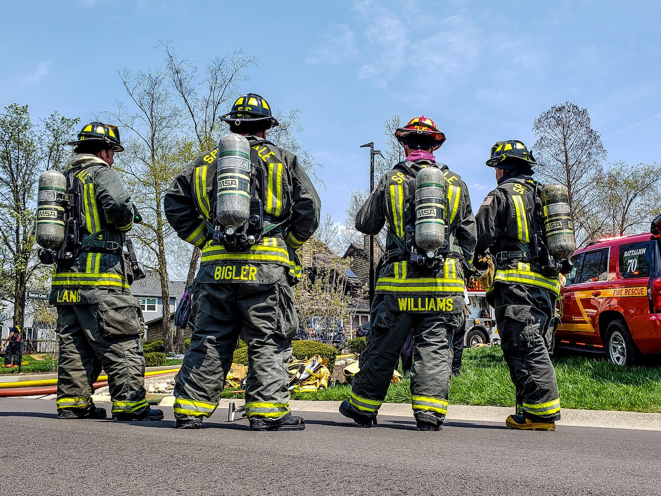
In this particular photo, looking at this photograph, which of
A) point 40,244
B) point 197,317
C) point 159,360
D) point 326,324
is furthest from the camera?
point 326,324

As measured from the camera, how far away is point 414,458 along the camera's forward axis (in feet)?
8.97

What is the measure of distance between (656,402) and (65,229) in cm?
577

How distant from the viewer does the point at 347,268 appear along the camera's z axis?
32.9m

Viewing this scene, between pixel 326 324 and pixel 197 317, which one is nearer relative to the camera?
pixel 197 317

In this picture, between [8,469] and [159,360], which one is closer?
[8,469]

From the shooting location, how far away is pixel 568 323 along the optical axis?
925 centimetres

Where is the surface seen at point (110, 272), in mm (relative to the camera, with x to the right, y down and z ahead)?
(-1851, 206, 4983)

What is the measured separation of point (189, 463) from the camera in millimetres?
2505

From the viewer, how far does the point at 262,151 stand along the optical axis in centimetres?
427

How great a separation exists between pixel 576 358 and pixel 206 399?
687cm

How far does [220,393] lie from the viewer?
3964 mm

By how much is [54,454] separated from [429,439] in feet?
6.74

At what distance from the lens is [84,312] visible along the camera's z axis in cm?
493

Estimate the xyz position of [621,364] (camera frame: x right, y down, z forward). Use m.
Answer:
(3.98, 1.60, 7.95)

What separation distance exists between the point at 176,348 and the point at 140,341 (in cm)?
2303

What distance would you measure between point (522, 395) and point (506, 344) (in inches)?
16.5

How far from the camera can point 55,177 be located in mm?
5022

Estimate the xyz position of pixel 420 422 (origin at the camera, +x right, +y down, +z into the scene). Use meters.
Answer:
(0.65, 1.26, 4.20)

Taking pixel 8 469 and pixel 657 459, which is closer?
pixel 8 469

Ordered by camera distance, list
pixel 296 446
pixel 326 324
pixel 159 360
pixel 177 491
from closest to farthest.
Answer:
pixel 177 491 → pixel 296 446 → pixel 159 360 → pixel 326 324

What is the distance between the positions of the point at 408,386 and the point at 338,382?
7.01 feet

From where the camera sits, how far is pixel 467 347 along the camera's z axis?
14.9m
